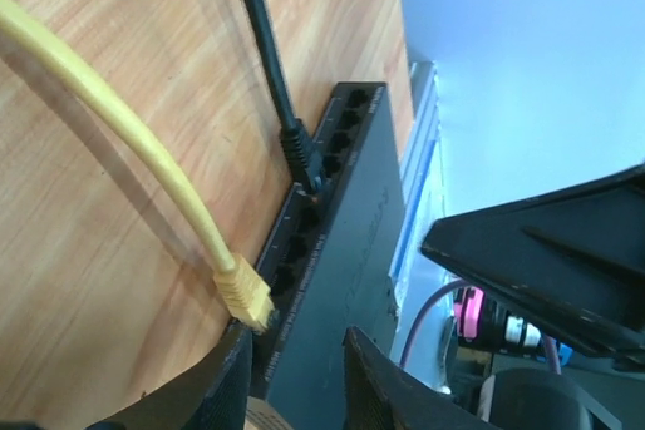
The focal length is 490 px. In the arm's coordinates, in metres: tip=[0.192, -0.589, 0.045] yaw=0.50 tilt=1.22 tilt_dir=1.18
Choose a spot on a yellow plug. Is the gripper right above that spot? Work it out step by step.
Yellow plug: pixel (242, 288)
Spot straight below the gripper: (201, 320)
Gap right in the image ~ -0.003 m
Gap up in the image ~ 0.014 m
Image right, in the arm's axes = (cos(yaw), sin(yaw)) = (cos(0.50), sin(0.50)) = (0.878, 0.479)
Image up, in the arm's axes = (-sin(yaw), cos(yaw)) = (-0.479, 0.878)
Move = gap right * image right + gap up * image up = -0.003 * (0.878, 0.479) + 0.014 * (-0.479, 0.878) = (-0.009, 0.011) m
New position = tip + move = (0.192, -0.589) + (-0.009, 0.011) = (0.183, -0.578) m
Distance to move = sqrt((-0.009)**2 + 0.011**2) = 0.014 m
Lined up (within 0.02 m)? 0.014 < 0.02, so yes
